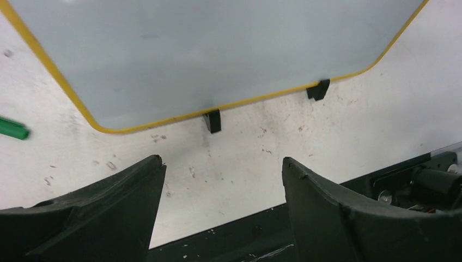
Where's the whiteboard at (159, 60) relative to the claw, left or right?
left

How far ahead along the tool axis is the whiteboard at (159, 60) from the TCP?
3.0 in

